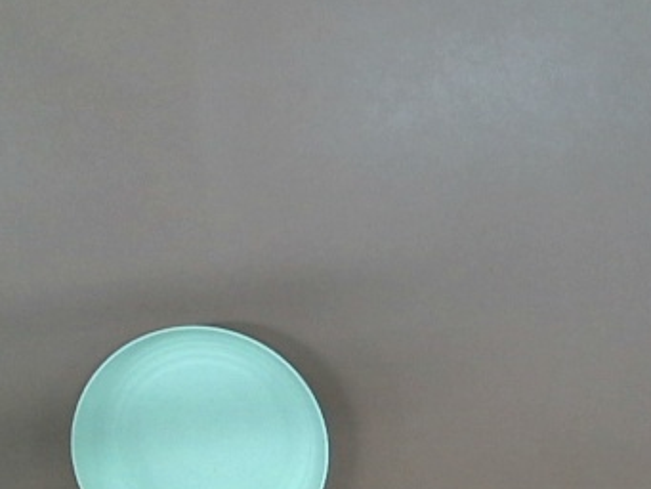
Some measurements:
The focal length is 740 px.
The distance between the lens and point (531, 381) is 25.0 inches.
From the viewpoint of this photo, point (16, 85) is 25.0 inches away.
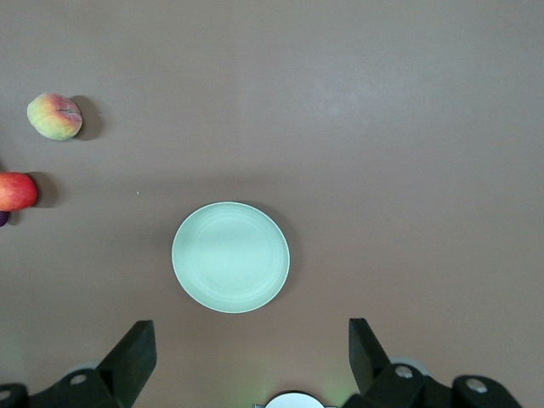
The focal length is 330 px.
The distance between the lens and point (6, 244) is 26.2 inches.
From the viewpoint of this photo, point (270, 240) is 24.5 inches away.
